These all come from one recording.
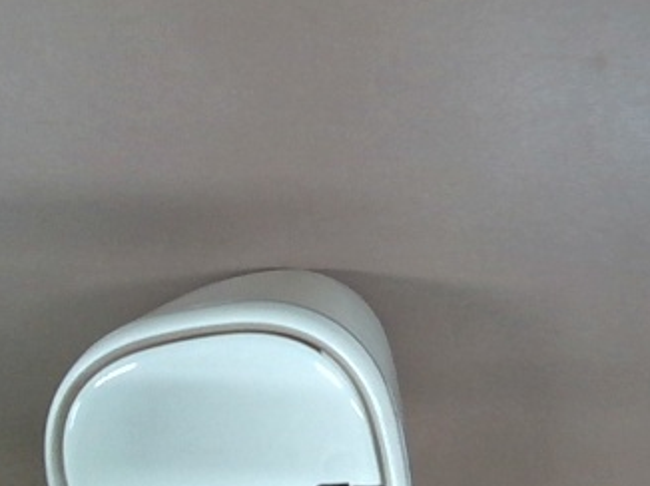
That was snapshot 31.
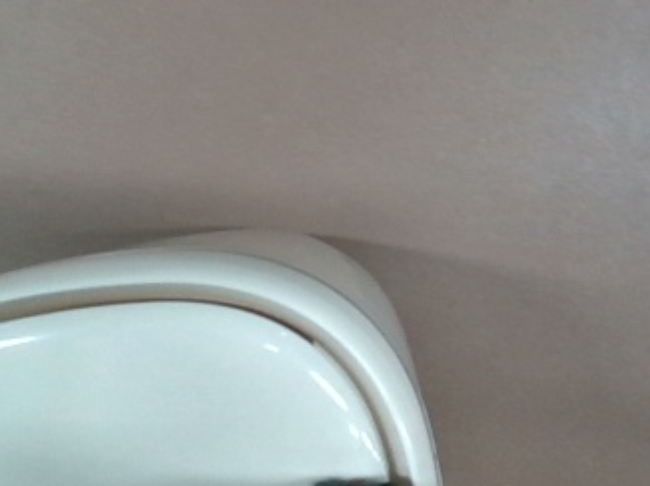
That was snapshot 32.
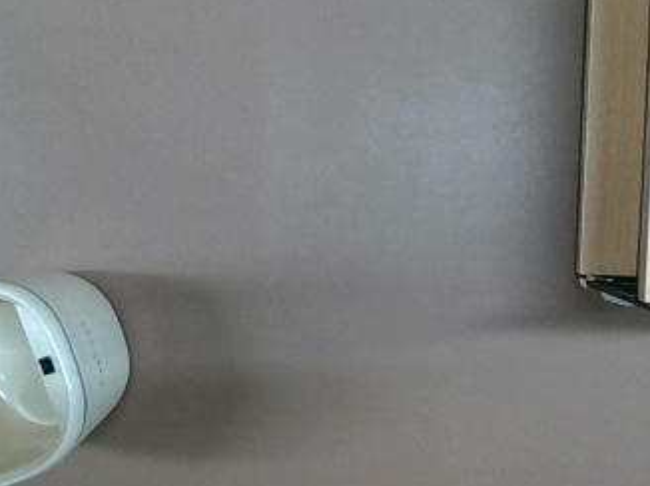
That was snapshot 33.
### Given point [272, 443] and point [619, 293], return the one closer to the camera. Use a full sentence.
Comparing how far point [272, 443] and point [619, 293] are from the camera, the nearer is point [619, 293].

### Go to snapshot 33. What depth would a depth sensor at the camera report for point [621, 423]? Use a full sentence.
Looking through the camera, point [621, 423] is about 0.609 meters away.

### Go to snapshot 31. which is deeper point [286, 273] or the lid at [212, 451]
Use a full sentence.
Seen from the camera, of point [286, 273] and the lid at [212, 451] the further one is point [286, 273].

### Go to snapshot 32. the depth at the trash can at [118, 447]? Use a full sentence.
The photo places the trash can at [118, 447] at a depth of 0.157 meters.

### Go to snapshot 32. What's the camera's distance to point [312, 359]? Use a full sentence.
The distance between the lens and point [312, 359] is 0.150 meters.

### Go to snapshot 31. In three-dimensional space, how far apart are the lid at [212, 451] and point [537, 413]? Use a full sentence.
distance from the lid at [212, 451] to point [537, 413] is roughly 0.193 meters

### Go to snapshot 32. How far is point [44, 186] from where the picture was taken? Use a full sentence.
The photo places point [44, 186] at a depth of 0.285 meters.

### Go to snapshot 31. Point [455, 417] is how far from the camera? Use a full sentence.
Looking through the camera, point [455, 417] is about 0.407 meters away.

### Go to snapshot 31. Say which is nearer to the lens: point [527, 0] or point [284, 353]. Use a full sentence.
Of point [527, 0] and point [284, 353], the camera is closer to point [284, 353].

